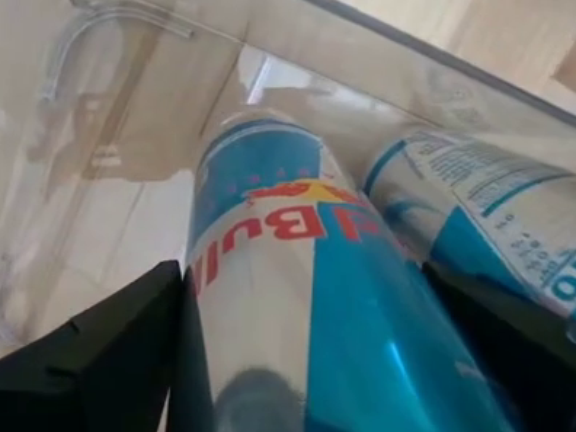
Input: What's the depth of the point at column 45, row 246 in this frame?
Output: 17.6 cm.
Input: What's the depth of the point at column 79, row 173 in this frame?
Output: 16.9 cm.
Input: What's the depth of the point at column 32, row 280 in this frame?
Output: 17.9 cm.
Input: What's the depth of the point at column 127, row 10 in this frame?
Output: 15.5 cm.
